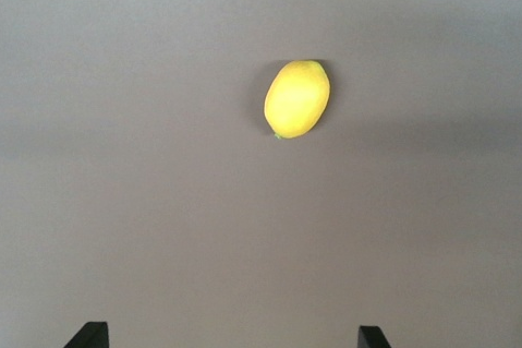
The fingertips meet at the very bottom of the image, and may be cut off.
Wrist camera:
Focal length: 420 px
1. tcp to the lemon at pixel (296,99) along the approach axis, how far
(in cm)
28.2 cm
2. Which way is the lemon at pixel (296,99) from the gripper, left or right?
Right
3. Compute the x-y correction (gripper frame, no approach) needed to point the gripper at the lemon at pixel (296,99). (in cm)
4.7 cm to the right, 12.7 cm up
